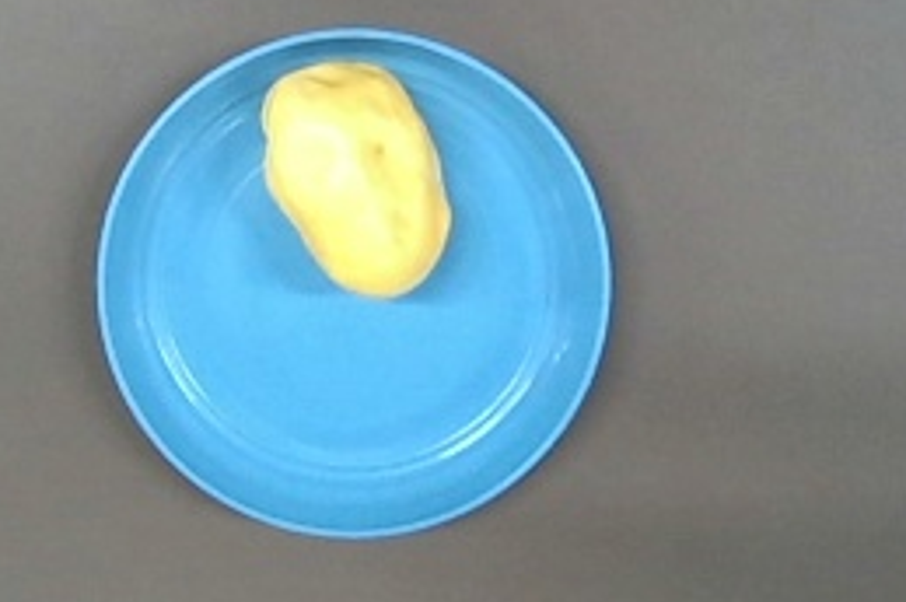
### How long is the potato, measured along its longest visible side?
3.6 in.

### What's the range from the camera to the plate at <330, 411>?
The camera is 21.4 in from the plate at <330, 411>.

### depth of the potato
It's roughly 19.2 in from the lens.

### Ignore everything else; how wide is the plate at <330, 411>?
It's about 7.9 in across.

